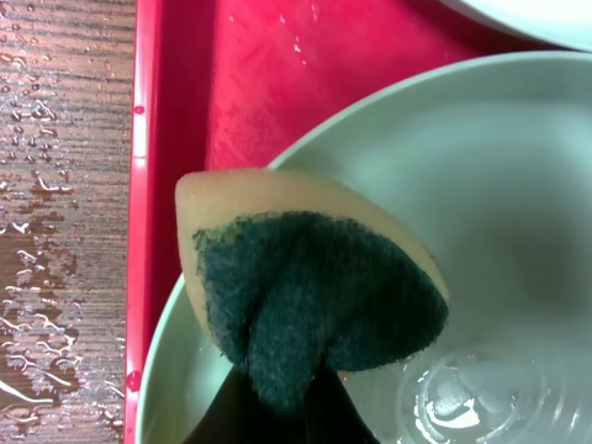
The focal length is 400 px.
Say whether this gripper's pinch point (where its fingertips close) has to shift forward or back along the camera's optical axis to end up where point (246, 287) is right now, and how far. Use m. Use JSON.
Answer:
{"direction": "back", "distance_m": 0.022}

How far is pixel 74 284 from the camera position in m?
0.104

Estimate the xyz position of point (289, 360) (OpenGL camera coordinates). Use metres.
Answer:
(-0.001, -0.026, -0.074)

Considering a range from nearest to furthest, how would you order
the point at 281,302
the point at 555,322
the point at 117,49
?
the point at 281,302
the point at 117,49
the point at 555,322

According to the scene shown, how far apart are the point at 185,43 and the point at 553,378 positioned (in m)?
0.141

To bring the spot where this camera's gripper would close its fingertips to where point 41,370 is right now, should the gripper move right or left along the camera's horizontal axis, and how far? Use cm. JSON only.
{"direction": "left", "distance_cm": 6.6}

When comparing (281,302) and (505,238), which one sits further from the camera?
(505,238)

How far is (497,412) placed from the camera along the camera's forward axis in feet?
0.406

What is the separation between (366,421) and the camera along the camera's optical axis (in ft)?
0.385

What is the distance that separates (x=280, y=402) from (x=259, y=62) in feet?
0.254

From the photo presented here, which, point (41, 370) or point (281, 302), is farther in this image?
point (41, 370)

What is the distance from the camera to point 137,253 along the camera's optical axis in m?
0.091

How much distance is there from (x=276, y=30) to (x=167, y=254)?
6.1cm

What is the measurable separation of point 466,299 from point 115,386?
0.103 meters

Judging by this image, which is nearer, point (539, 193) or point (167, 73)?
point (167, 73)

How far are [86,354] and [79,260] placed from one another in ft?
0.087

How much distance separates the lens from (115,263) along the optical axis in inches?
4.13

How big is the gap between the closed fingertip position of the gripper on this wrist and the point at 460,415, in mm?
65

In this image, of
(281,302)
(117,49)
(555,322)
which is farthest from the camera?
(555,322)

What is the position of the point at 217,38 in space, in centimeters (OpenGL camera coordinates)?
(-1.9, 4.4, -9.7)

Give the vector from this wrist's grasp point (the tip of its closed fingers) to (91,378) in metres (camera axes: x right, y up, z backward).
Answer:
(-0.053, -0.010, -0.014)

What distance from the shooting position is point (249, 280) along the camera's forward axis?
0.239ft

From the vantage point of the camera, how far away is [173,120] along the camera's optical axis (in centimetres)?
9.1

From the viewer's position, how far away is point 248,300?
0.241 ft

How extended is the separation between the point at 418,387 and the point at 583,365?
2.09 inches

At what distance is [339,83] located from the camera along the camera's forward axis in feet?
0.335

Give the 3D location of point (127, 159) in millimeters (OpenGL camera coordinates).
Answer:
(-43, 16, -101)
